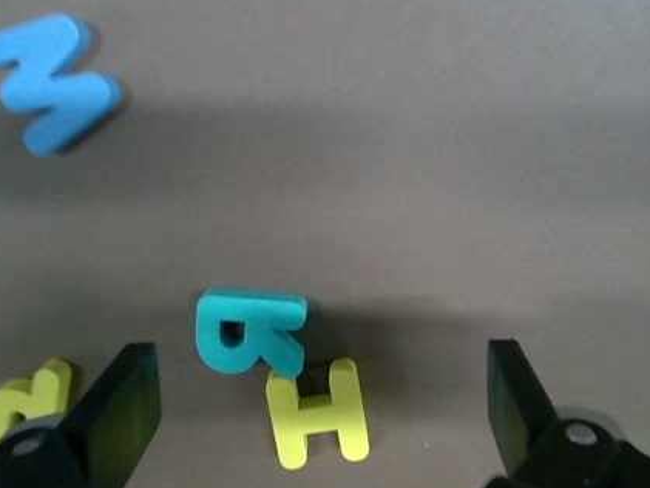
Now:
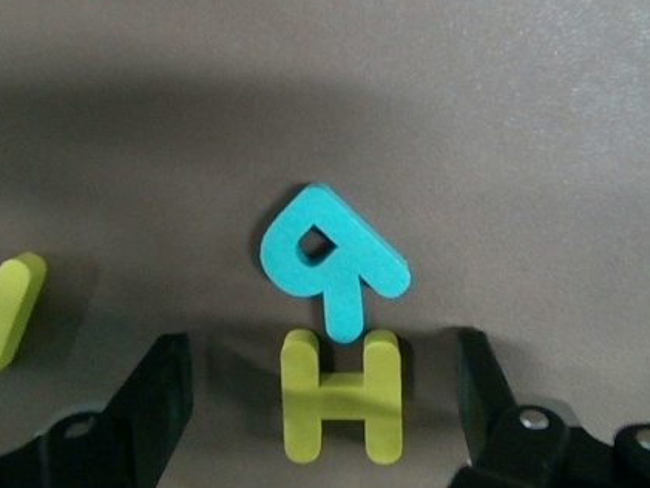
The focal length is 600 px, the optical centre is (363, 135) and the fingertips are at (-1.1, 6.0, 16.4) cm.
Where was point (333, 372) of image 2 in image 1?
[310, 395]
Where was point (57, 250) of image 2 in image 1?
[75, 353]
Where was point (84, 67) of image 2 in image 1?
[64, 214]
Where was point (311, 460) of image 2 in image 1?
[301, 466]
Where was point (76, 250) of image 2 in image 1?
[88, 351]
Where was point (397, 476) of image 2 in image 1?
[378, 466]
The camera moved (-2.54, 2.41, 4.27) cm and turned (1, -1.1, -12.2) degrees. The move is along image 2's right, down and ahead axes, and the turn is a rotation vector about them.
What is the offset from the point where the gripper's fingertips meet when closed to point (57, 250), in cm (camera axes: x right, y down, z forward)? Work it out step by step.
Match in image 1: (75, 353)
Lens distortion: small
With the camera's turn undone = (75, 353) rotated by (-1, 1.1, 12.2) degrees = (47, 298)
Shift in y = 298 − 250 = 48 px
Pixels from centre = 298 − 135 = 163 px
Depth = (focal length × move down − pixels from centre × move ahead) ÷ shift = (600 × 2.41 − 163 × 4.27) ÷ 48 = (1446 − 696.01) ÷ 48 = 749.99 ÷ 48 = 15.6 cm
Right of the camera = (x − centre x) × depth ÷ focal length = (57 − 363) × 15.6 ÷ 600 = -8.0 cm
Down from the camera = (y − centre y) × depth ÷ focal length = (250 − 135) × 15.6 ÷ 600 = 3.0 cm
From the fingertips = (right, down, depth) − fingertips = (-8.0, 3.0, 15.6) − (-1.1, 6.0, 16.4) = (-6.9, -3.0, -0.8) cm
Is that point where the fingertips would close? no
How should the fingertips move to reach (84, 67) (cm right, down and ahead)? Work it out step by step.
Match in image 1: (64, 214)
Lens distortion: small
With the camera's turn undone = (64, 214) rotated by (-1, 1.1, 12.2) degrees = (67, 160)
Shift in y = 160 − 67 = 93 px
Pixels from centre = 160 − 135 = 25 px
Depth = (focal length × move down − pixels from centre × move ahead) ÷ shift = (600 × 2.41 − 25 × 4.27) ÷ 93 = (1446 − 106.75) ÷ 93 = 1339.25 ÷ 93 = 14.4 cm
Right of the camera = (x − centre x) × depth ÷ focal length = (84 − 363) × 14.4 ÷ 600 = -6.7 cm
Down from the camera = (y − centre y) × depth ÷ focal length = (67 − 135) × 14.4 ÷ 600 = -1.6 cm
From the fingertips = (right, down, depth) − fingertips = (-6.7, -1.6, 14.4) − (-1.1, 6.0, 16.4) = (-5.6, -7.6, -2.0) cm
Is that point where the fingertips would close? no
